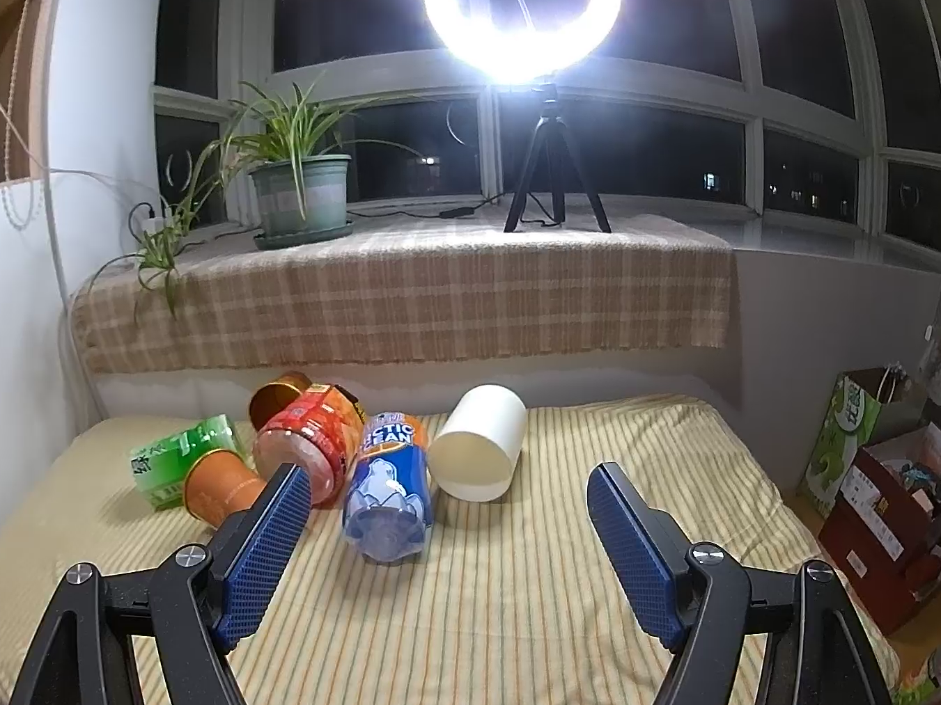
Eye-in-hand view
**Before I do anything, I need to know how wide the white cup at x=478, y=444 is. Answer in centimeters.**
From the image, the width of the white cup at x=478, y=444 is estimated at 6.9 cm.

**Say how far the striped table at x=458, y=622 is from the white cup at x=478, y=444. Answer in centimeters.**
The striped table at x=458, y=622 and the white cup at x=478, y=444 are 13.8 cm apart.

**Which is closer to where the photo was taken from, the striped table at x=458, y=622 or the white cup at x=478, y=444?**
The striped table at x=458, y=622 and the white cup at x=478, y=444 differ in depth, and the closer of them is the striped table.

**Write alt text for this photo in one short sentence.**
A two-fingered gripper faces bottles and cups lying on a striped cloth, with a potted plant and a lit ring light by the window behind.

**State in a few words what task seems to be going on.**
Picking up or sorting bottles and cups

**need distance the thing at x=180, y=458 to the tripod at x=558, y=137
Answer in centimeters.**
The Euclidean distance from the thing at x=180, y=458 to the tripod at x=558, y=137 measures 54.9 cm.

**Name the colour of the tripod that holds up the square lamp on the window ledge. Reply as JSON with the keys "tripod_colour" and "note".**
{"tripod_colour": "black", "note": "The lamp is ring-shaped, not square."}

